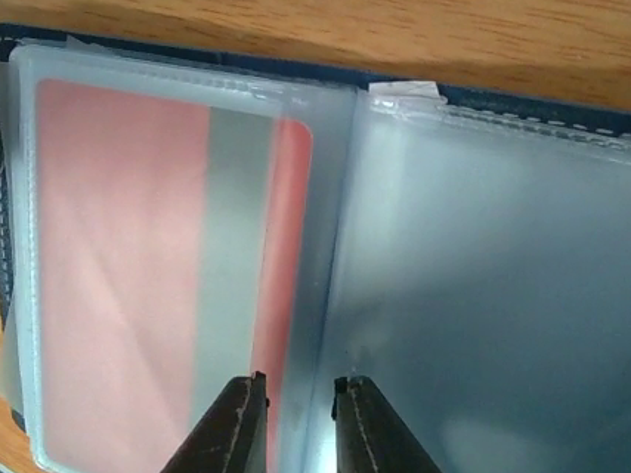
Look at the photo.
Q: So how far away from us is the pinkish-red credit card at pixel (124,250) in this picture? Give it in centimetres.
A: 10.2
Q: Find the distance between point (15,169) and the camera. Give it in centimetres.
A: 10.9
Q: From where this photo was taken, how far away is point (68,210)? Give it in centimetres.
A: 10.5
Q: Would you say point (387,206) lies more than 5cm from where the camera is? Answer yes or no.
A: Yes.
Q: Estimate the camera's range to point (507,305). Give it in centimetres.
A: 8.1
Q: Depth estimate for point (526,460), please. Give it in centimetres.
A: 8.6
